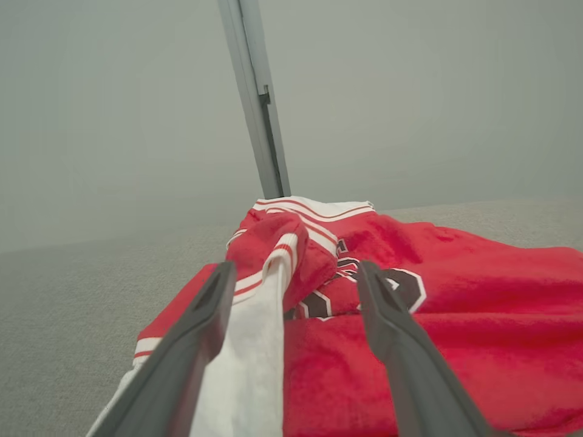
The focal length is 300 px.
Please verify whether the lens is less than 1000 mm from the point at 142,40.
Yes.
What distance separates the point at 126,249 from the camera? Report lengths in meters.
From the viewpoint of this photo, the point at 126,249 is 0.383 m away.
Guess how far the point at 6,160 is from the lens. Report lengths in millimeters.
The point at 6,160 is at a depth of 731 mm.
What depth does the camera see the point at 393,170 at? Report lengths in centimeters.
The range from the camera to the point at 393,170 is 65.1 cm.
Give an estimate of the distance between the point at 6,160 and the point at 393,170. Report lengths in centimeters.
Between the point at 6,160 and the point at 393,170, the distance is 92.7 cm.
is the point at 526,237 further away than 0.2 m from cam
Yes.
